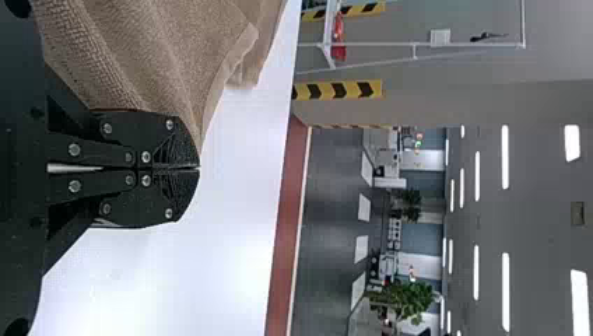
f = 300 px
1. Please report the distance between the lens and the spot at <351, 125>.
Estimated at 2.840 m.
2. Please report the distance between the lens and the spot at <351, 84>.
Estimated at 2.170 m.
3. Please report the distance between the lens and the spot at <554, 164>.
Estimated at 3.743 m.
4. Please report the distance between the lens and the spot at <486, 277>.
Estimated at 6.648 m.
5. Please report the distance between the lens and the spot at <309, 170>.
Estimated at 3.376 m.
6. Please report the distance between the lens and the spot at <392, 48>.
Estimated at 2.117 m.
